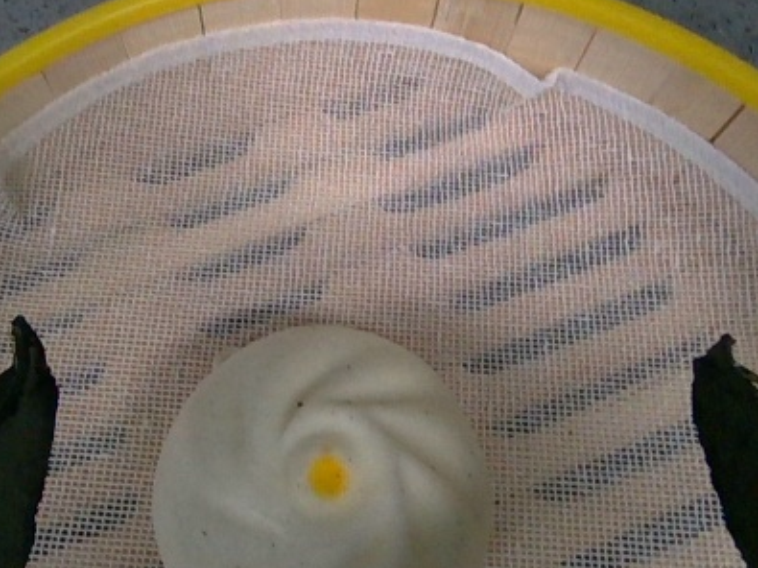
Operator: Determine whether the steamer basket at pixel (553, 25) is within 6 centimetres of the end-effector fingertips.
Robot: No
